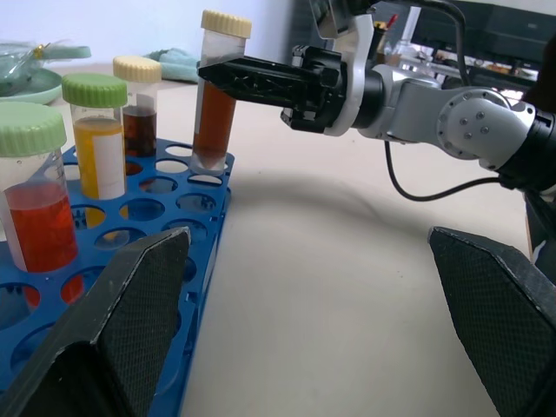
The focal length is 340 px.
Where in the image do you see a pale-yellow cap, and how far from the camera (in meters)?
[137, 69], 0.245 meters

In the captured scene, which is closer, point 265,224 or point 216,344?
point 216,344

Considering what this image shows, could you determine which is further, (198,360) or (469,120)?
(469,120)

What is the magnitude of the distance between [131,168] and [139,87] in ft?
0.213

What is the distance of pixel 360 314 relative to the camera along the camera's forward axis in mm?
240

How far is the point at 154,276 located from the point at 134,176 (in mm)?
200

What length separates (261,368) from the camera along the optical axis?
0.191 m

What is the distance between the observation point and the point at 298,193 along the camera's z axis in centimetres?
37.2

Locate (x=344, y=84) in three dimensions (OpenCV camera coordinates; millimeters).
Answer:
(50, -93, 255)

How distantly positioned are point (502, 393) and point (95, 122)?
215 millimetres

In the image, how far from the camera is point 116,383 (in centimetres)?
6.0

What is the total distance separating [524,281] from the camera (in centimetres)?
6.6

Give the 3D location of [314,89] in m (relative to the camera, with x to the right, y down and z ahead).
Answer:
(0.027, -0.086, 0.247)

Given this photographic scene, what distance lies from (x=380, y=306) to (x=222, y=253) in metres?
0.125

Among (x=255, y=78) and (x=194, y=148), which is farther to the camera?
(x=194, y=148)

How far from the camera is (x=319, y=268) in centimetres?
27.5

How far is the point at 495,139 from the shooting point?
0.265 metres

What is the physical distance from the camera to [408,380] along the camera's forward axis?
20.3 centimetres
